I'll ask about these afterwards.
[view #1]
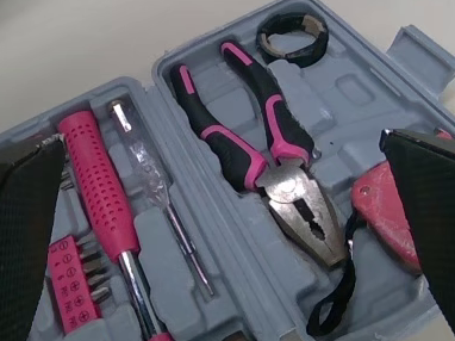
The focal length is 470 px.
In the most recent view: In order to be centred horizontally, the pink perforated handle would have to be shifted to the right.
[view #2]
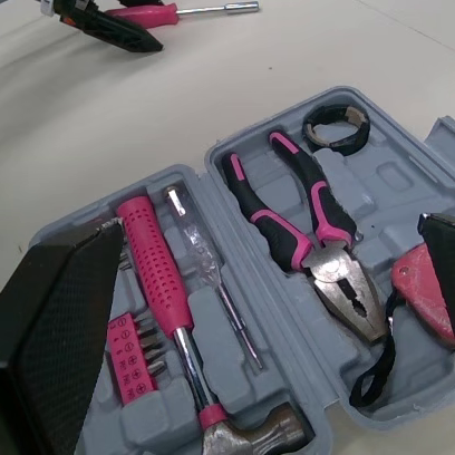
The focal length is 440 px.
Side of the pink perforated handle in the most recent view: left.
